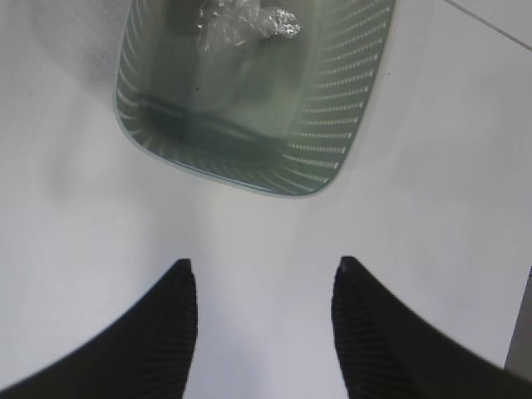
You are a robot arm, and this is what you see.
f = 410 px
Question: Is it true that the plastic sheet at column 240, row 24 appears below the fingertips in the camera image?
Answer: No.

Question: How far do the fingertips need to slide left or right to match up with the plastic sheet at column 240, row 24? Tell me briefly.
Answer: Something like 1.2 centimetres left.

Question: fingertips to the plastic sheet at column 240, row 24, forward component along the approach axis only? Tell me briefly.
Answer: 22.4 centimetres from the fingertips.

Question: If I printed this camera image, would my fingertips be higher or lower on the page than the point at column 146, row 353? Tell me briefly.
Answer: In the camera image, the fingertips appear higher than the point at column 146, row 353.

